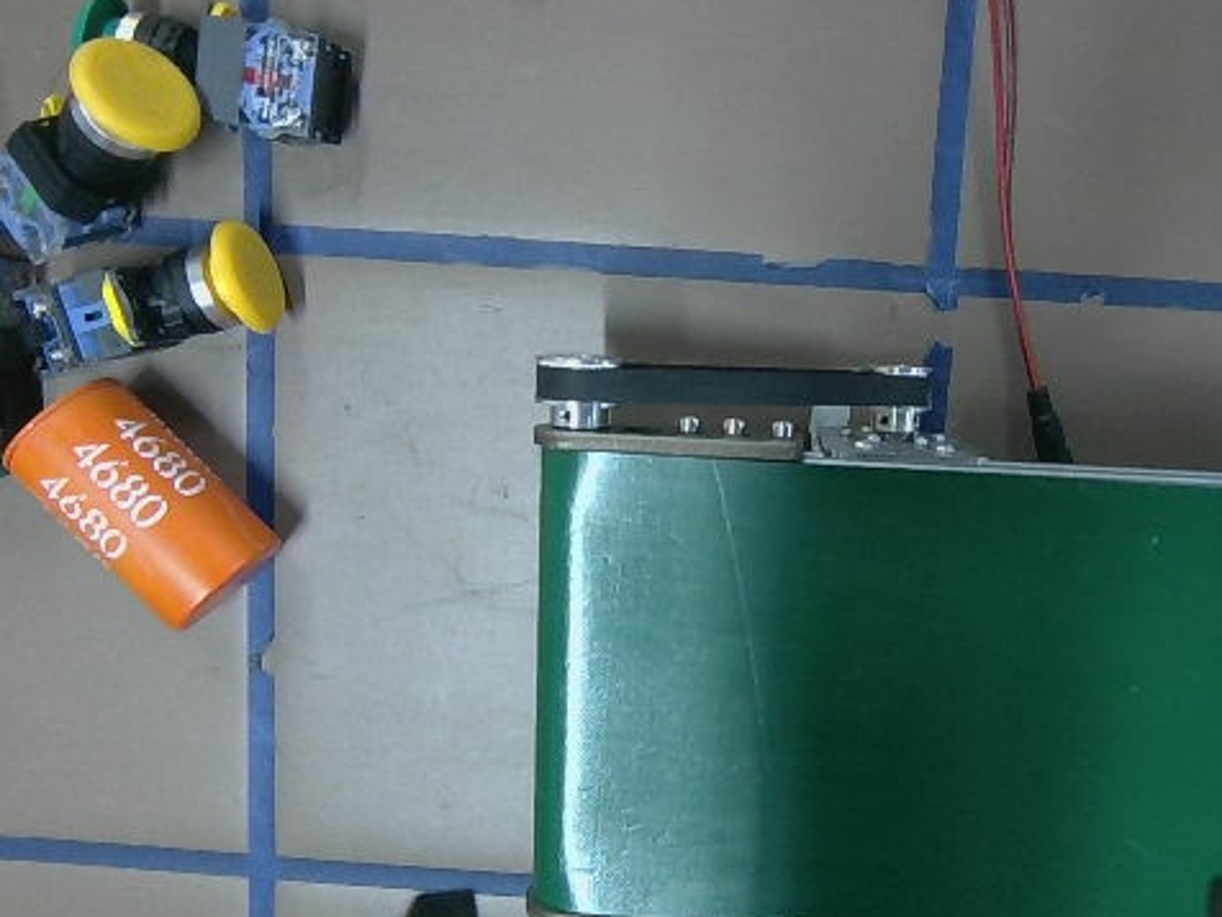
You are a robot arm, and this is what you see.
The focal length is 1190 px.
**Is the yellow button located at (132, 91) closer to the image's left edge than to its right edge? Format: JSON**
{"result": "yes"}

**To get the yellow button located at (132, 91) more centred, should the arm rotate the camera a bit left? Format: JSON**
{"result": "yes"}

